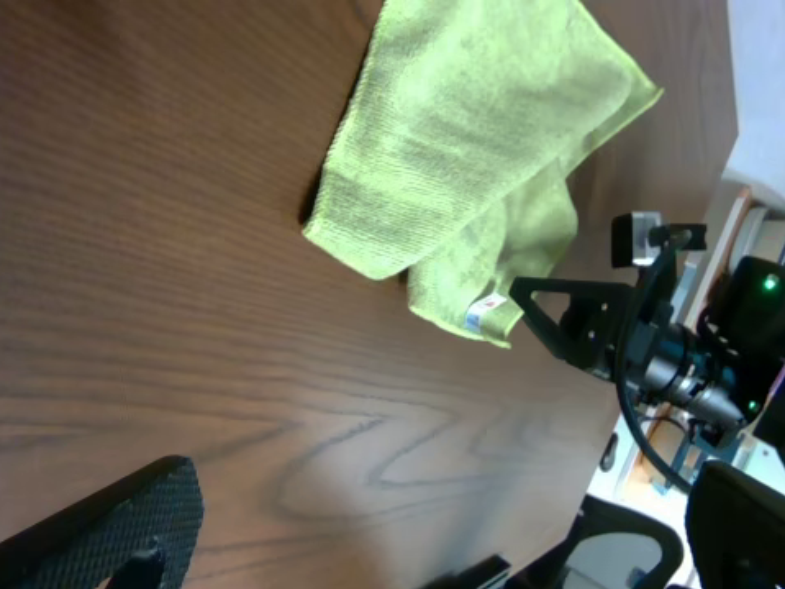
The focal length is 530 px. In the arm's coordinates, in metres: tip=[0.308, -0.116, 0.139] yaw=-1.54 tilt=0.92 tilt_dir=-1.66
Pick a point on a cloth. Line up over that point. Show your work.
Cloth: pixel (497, 89)
Going straight down, the gripper lands at: (70, 249)
Offset right in the image ≈ 0.244 m
Offset up in the image ≈ 0.017 m
Image right, in the arm's axes = (cos(yaw), sin(yaw)) = (cos(-1.54), sin(-1.54)) = (0.031, -1.000)
Image up, in the arm's axes = (-sin(yaw), cos(yaw)) = (1.000, 0.031)
Move = offset right × image right + offset up × image up = 0.244 × (0.031, -1.000) + 0.017 × (1.000, 0.031) = (0.025, -0.243) m
Goal = tip + move = (0.308, -0.116) + (0.025, -0.243) = (0.333, -0.359) m
Length of the move = √(0.025² + (-0.243)²) = 0.244 m
Lined up to begin with (within 0.02 m)? 0.244 ≥ 0.02, so no
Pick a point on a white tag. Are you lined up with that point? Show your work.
White tag: pixel (487, 304)
Going straight down, the gripper lands at: (70, 249)
Offset right in the image ≈ 0.226 m
Offset up in the image ≈ -0.125 m
Image right, in the arm's axes = (cos(yaw), sin(yaw)) = (cos(-1.54), sin(-1.54)) = (0.031, -1.000)
Image up, in the arm's axes = (-sin(yaw), cos(yaw)) = (1.000, 0.031)
Move = offset right × image right + offset up × image up = 0.226 × (0.031, -1.000) + (-0.125) × (1.000, 0.031) = (-0.118, -0.230) m
Goal = tip + move = (0.308, -0.116) + (-0.118, -0.230) = (0.190, -0.346) m
Length of the move = √((-0.118)² + (-0.230)²) = 0.259 m
Lined up (within 0.02 m)? 0.259 ≥ 0.02, so no
